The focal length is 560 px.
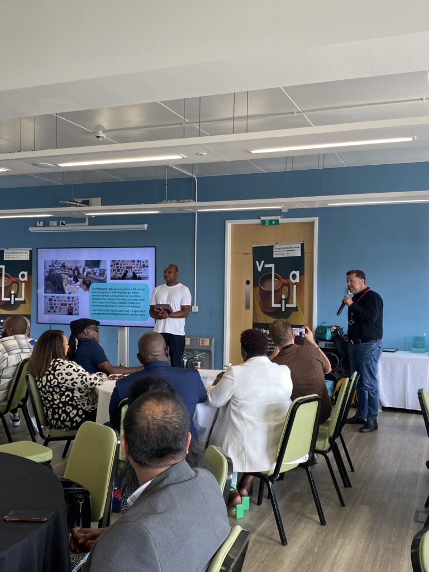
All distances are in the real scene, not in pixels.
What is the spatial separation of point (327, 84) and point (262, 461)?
3.11 meters

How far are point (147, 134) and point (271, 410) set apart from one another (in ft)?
13.1

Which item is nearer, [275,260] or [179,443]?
[179,443]

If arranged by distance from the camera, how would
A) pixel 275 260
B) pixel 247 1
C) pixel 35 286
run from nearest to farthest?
pixel 247 1, pixel 275 260, pixel 35 286

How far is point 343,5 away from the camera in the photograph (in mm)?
2607

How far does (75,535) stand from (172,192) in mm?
7339

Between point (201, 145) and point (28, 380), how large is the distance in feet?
7.09

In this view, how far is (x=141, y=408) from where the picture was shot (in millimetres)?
1748

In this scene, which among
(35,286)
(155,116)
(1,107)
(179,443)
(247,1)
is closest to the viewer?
(179,443)

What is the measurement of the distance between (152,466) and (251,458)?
1.91 m

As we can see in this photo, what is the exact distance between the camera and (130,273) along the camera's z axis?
928cm

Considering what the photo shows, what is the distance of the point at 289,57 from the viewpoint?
2.77 metres

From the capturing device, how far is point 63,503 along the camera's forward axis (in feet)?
6.61

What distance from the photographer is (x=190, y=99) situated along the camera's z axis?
520 cm

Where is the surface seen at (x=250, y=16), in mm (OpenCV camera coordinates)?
(178, -1329, 2773)

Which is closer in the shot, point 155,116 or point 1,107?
point 1,107

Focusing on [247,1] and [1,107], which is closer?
[247,1]

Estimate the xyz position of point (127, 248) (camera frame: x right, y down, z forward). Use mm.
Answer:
(-1433, -622, 9281)

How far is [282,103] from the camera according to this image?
5.24 m

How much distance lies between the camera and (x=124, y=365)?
8930mm

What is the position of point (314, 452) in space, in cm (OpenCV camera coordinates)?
(68, 113, 381)

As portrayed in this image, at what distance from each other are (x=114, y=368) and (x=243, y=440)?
1648 millimetres

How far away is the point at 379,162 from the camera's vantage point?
7.58 metres
